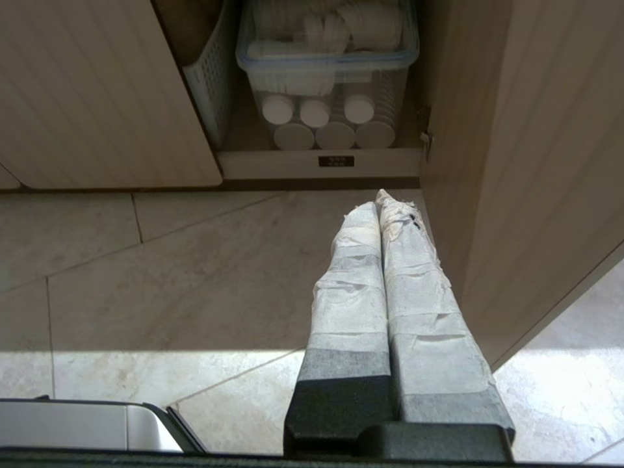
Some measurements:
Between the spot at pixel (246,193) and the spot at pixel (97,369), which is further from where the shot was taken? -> The spot at pixel (246,193) is further.
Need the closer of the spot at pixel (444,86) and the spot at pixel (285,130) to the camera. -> The spot at pixel (444,86), it seems.
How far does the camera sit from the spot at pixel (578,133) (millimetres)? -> About 291 mm from the camera.
